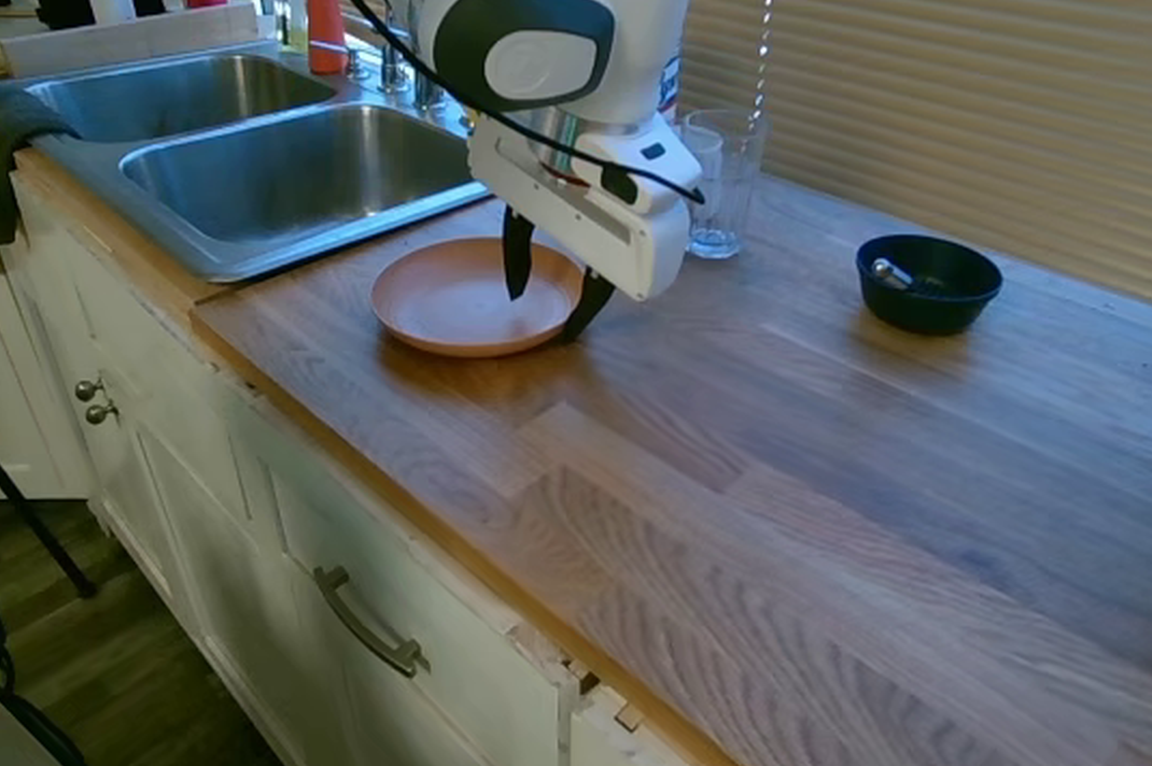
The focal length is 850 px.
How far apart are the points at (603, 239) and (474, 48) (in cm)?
19.2
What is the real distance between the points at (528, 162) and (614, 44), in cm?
15.5
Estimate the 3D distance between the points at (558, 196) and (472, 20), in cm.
19.1
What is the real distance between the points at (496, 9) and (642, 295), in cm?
23.5
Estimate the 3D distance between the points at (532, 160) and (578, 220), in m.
0.059
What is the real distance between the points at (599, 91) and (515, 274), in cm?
22.2
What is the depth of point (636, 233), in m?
0.593
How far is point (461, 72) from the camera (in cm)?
48.2
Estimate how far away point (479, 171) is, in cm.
68.7
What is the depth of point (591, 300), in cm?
66.6
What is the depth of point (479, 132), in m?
0.668
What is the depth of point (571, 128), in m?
0.564
